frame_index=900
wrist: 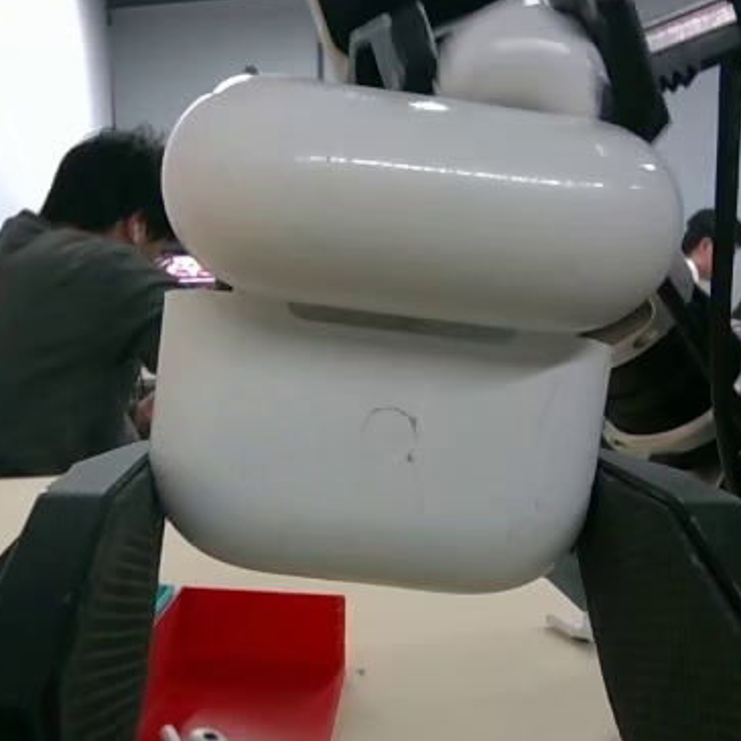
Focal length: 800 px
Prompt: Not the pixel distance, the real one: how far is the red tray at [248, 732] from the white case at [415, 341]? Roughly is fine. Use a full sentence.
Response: The segment joining the red tray at [248, 732] and the white case at [415, 341] has a length of 27 centimeters.

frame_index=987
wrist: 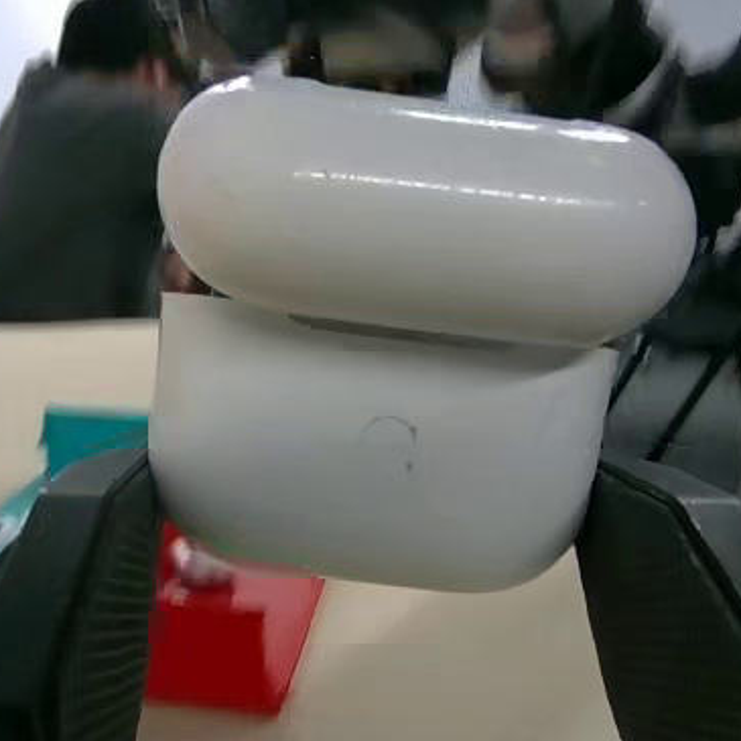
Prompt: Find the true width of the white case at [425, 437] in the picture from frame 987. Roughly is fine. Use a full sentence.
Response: Measured across, the white case at [425, 437] in the picture from frame 987 comes to 5 centimeters.

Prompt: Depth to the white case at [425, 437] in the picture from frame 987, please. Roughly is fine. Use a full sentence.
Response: The camera is separated from the white case at [425, 437] in the picture from frame 987 by 8 centimeters.

